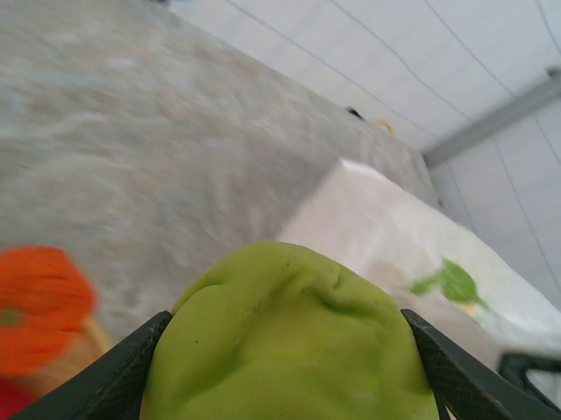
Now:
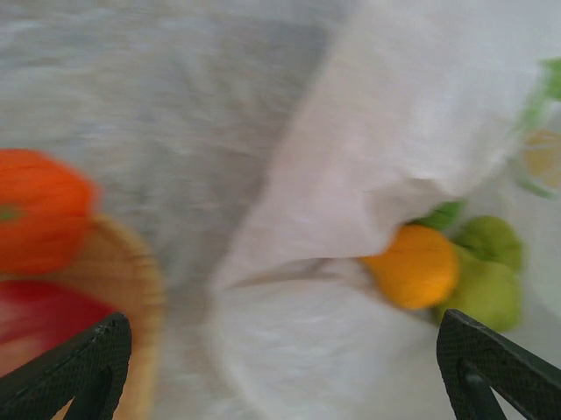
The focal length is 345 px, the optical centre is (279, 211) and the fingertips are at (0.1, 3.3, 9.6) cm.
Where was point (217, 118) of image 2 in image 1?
[224, 238]
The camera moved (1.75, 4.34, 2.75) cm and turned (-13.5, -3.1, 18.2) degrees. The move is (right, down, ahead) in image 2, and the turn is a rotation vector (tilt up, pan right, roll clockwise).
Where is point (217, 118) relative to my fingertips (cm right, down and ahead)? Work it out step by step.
Match in image 1: (224, 238)
Lens distortion: small
Corrected for the turn = (224, 238) rotated by (13.5, 3.1, -18.2) degrees = (241, 171)
Shift in y = 171 - 118 = 53 px
Pixels from centre = 171 - 211 = -40 px
Depth = (focal length · move down - pixels from centre · move ahead) / shift = (345 · 4.34 - (-40) · 2.75) / 53 = (1497.3 - (-110)) / 53 = 1607.3 / 53 = 30.3 cm
Right of the camera = (x - centre x) · depth / focal length = (217 - 279) · 30.3 / 345 = -5.4 cm
Down from the camera = (y - centre y) · depth / focal length = (118 - 211) · 30.3 / 345 = -8.2 cm
Offset = (right, down, depth) - fingertips = (-5.4, -8.2, 30.3) - (0.1, 3.3, 9.6) = (-5.5, -11.5, 20.7) cm
Between the fingers? no
